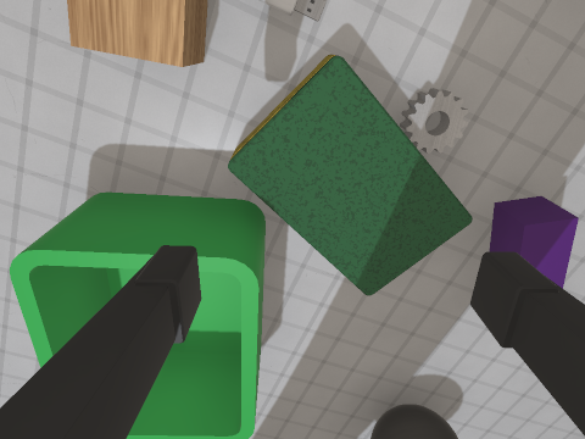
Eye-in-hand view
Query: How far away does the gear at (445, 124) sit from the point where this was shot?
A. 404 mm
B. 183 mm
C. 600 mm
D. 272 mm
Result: B
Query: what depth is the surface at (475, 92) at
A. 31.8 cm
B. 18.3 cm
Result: B
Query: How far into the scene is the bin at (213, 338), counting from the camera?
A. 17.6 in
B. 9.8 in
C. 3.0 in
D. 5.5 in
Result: B
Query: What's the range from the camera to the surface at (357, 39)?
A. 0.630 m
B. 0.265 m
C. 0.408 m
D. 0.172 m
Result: D
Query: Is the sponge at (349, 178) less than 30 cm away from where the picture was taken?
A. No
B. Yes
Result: B
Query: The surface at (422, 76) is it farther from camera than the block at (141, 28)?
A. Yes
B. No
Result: A
